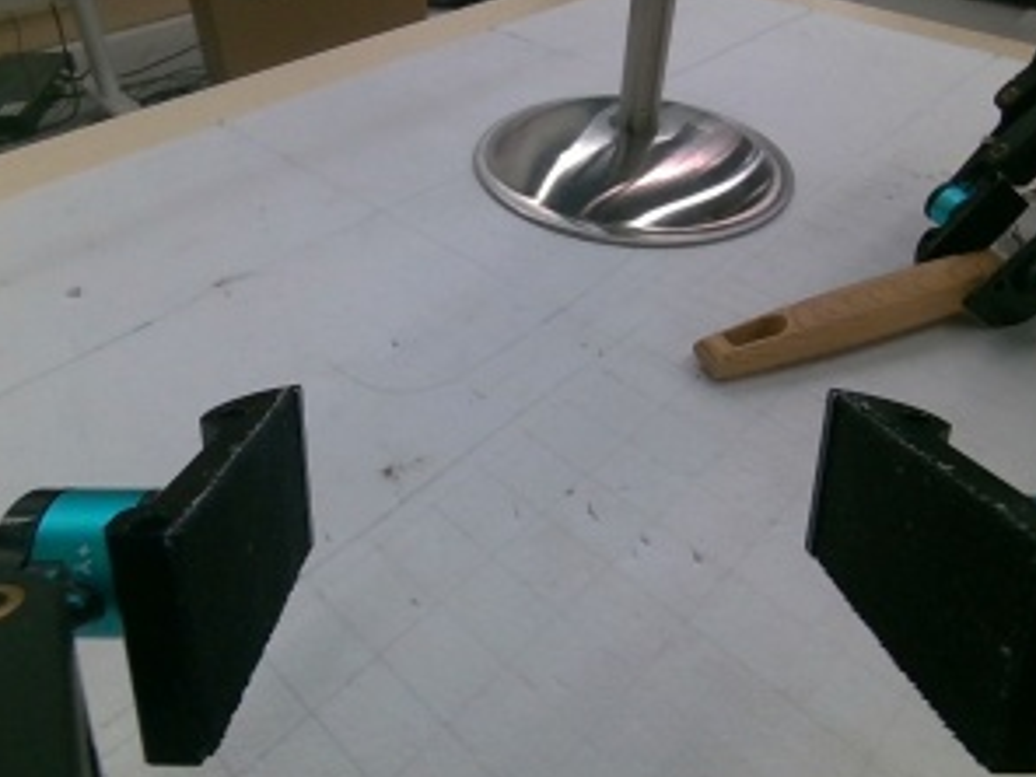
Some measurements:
Q1. Set the gripper width for the wooden handle seen at (901, 302): how wide is it in centimetres? Format: JSON
A1. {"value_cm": 2.0}

Q2. Camera-to-wooden handle seen at (901, 302) range in centimetres? Format: JSON
A2. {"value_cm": 26.0}

